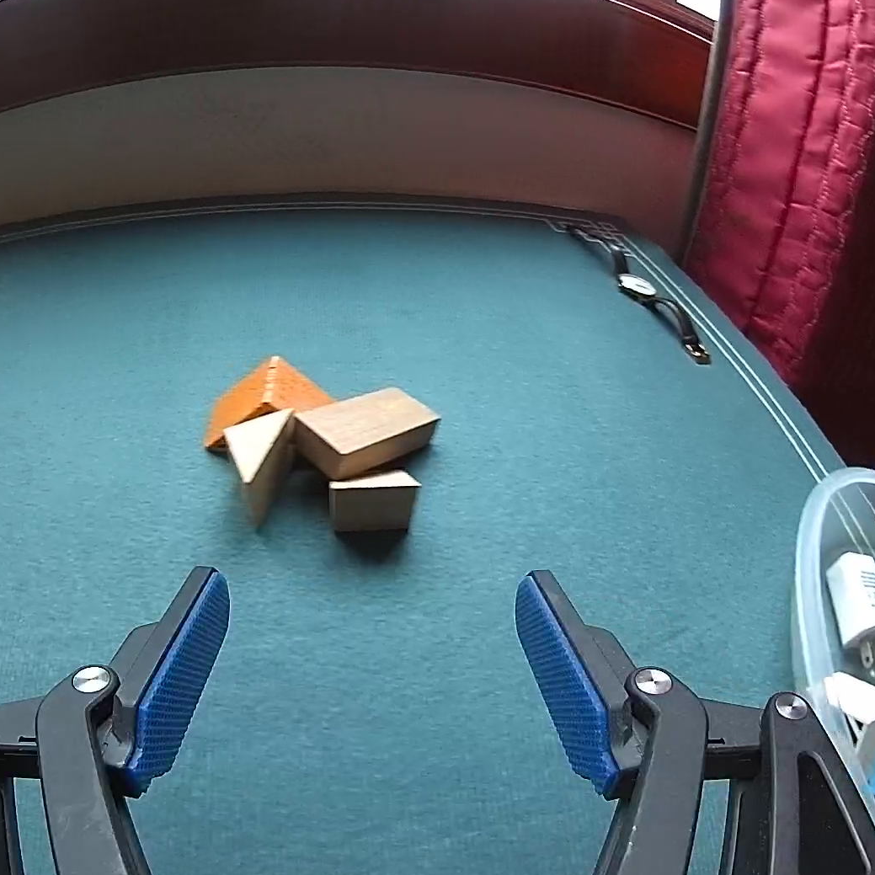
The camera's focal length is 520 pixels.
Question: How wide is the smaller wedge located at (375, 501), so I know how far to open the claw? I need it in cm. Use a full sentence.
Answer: A gripper closing on the smaller wedge located at (375, 501) needs an opening of about 3.0 centimeters.

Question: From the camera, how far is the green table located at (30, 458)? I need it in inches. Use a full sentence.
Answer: Seen from the camera, the green table located at (30, 458) lies at a depth of 7.8 inches.

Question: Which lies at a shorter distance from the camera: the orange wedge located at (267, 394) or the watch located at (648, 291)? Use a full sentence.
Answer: The nearer to the camera, of the orange wedge located at (267, 394) and the watch located at (648, 291), is the orange wedge.

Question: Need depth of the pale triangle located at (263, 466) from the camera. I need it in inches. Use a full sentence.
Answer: The estimated depth of the pale triangle located at (263, 466) from the camera is 6.8 inches.

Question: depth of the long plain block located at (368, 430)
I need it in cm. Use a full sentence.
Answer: The range from the camera to the long plain block located at (368, 430) is 19.4 centimeters.

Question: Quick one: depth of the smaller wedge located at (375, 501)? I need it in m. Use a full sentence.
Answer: The camera is separated from the smaller wedge located at (375, 501) by 0.177 meters.

